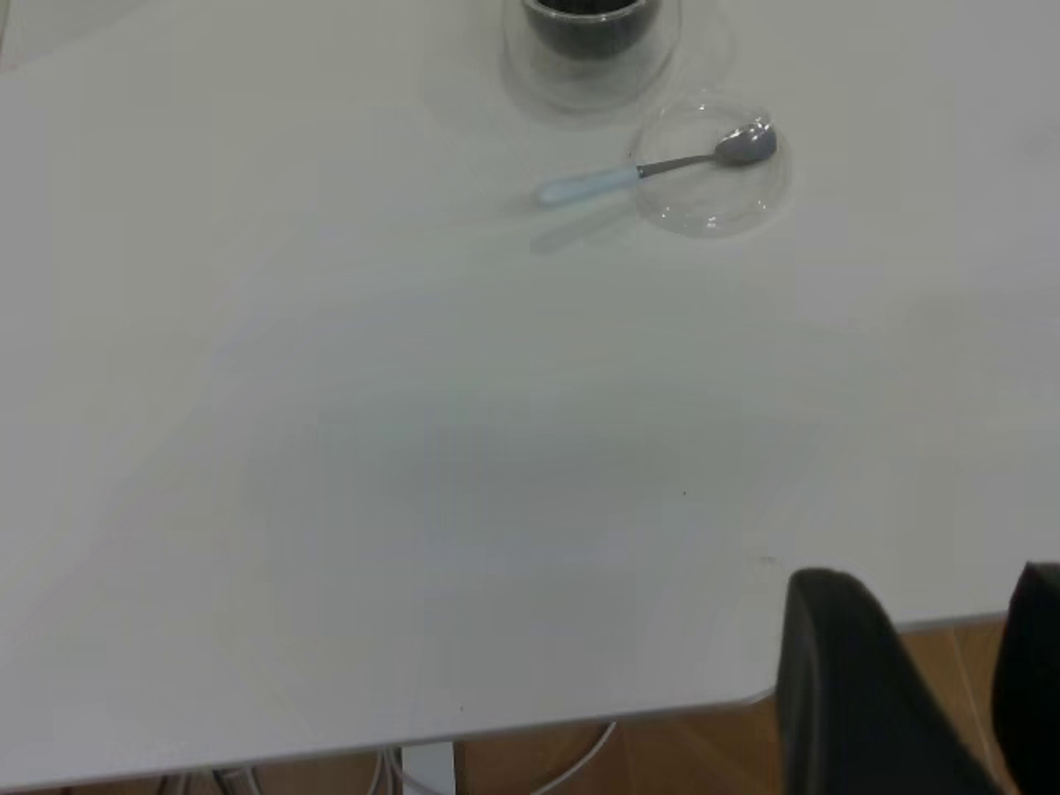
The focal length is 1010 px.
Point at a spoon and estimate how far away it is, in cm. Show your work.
Location: (749, 144)
Opposite edges: (544, 205), (776, 135)
Size in the image = √((776 - 544)² + (205 - 135)²) = 242 px
Actual size ≈ 13.3 cm
Depth = focal length · actual size / size in the image = 1010 · 13.3 / 242 = 55.5 cm
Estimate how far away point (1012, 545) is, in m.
0.456
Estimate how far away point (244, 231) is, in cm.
56.9
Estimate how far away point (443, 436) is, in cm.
50.4
